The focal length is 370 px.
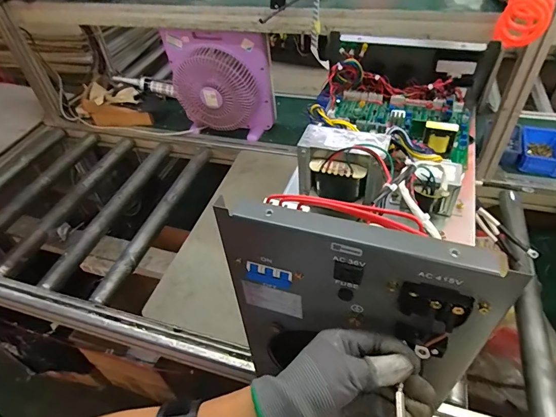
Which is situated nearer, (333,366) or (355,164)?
(333,366)

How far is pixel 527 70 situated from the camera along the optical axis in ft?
2.692

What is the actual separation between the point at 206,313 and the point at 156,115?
2.698 feet

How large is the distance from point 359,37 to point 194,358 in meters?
0.681

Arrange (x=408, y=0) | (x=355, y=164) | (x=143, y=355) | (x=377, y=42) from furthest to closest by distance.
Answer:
(x=143, y=355) → (x=408, y=0) → (x=377, y=42) → (x=355, y=164)

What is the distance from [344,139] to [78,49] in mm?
1666

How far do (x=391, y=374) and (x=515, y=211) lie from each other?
0.884 m

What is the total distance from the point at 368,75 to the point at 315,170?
0.292 meters

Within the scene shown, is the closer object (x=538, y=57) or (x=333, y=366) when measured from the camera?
(x=333, y=366)

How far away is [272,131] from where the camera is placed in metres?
1.241

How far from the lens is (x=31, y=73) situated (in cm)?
135.7

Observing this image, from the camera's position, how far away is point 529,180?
1.016 m

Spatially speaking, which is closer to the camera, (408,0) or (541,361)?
(541,361)

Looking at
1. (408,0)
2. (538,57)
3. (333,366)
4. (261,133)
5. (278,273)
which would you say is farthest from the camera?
(261,133)

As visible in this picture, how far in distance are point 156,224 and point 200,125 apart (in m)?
0.413

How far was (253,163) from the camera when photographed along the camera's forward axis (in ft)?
3.840

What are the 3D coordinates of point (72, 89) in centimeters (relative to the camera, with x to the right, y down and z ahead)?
(-90.0, -52.0, 162.6)

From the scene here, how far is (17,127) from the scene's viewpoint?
138.7 centimetres

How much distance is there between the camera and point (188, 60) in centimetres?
105.3

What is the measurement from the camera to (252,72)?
108.0cm

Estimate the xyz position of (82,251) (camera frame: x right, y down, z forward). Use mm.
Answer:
(-511, 114, 972)

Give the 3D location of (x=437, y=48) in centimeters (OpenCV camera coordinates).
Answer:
(27.0, -27.2, 64.0)

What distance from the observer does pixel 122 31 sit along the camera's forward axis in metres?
1.809
